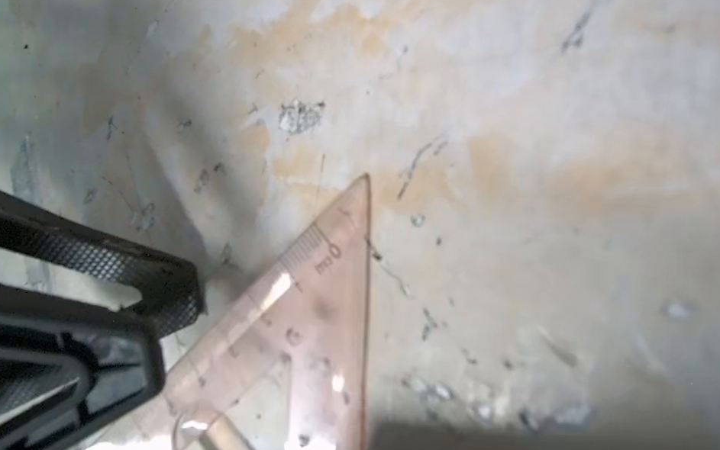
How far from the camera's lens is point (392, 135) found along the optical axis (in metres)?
0.09

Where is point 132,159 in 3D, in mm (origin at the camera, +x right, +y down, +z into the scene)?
(-75, -21, 165)

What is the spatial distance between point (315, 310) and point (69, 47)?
0.17 metres

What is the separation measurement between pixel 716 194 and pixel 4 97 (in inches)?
12.84

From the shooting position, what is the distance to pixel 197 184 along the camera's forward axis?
0.14 metres

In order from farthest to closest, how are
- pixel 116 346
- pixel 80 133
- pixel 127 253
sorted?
pixel 80 133
pixel 127 253
pixel 116 346

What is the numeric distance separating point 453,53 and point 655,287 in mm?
45

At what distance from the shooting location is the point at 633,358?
70 millimetres

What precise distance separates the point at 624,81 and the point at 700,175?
0.58 inches

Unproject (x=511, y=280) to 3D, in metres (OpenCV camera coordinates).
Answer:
(0.023, 0.008, 0.080)

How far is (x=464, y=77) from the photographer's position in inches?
3.31

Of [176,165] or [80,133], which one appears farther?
[80,133]

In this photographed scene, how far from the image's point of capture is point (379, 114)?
3.78 inches

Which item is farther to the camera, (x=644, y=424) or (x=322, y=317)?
(x=322, y=317)

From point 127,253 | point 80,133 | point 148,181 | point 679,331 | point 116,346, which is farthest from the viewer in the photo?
point 80,133

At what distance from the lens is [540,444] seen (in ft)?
0.26

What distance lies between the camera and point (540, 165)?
76 millimetres

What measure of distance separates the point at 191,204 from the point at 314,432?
0.07 metres

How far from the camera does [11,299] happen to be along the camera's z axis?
0.289 feet

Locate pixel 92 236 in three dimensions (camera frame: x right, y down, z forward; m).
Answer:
(-0.070, 0.002, 0.131)

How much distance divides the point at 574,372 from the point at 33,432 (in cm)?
9.6

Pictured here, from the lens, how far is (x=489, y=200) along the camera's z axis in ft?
0.27

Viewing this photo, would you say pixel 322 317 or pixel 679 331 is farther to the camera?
pixel 322 317
